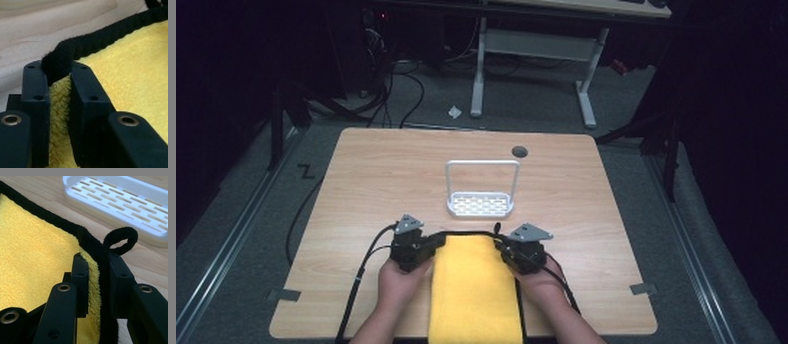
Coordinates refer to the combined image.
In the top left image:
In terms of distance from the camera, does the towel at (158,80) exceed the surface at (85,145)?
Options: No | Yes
Yes
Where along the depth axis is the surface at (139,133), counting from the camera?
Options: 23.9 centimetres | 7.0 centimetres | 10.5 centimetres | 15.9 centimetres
7.0 centimetres
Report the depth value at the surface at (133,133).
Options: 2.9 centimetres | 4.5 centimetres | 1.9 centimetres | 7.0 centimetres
7.0 centimetres
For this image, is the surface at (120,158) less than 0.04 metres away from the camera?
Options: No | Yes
No
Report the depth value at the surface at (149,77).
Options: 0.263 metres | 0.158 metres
0.158 metres
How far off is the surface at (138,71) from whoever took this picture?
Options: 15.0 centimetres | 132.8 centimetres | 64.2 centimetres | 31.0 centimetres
15.0 centimetres
